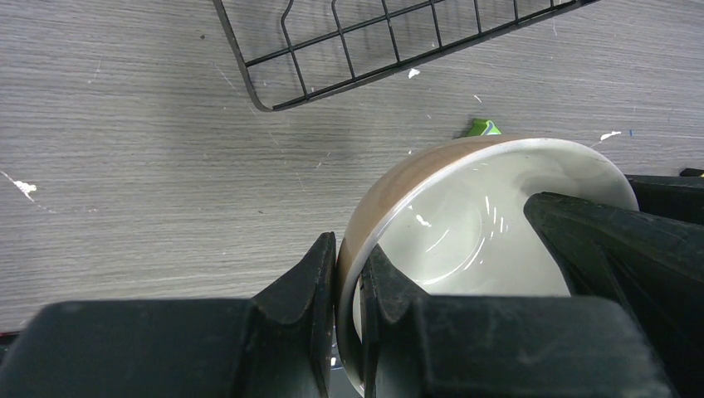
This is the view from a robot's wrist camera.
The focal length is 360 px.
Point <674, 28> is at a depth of 35.6 cm.
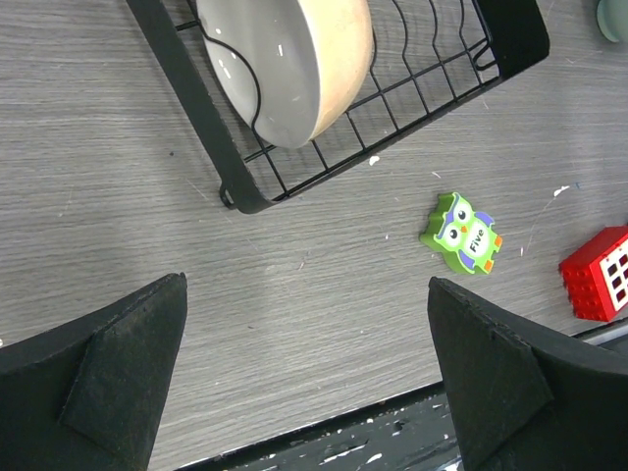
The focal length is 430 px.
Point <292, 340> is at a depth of 30.5 cm.
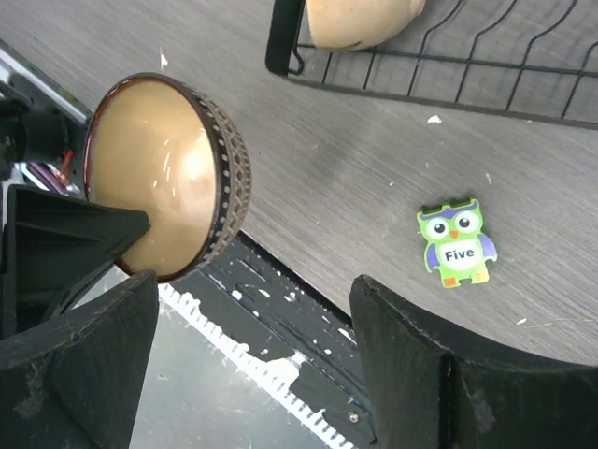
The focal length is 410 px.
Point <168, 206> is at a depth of 25.5 cm.
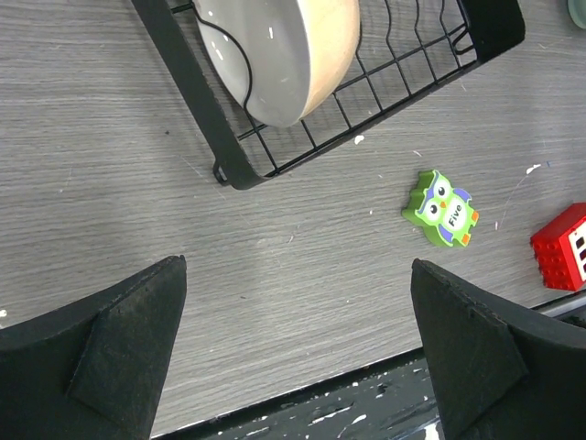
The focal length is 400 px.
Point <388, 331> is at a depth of 34.2 cm.
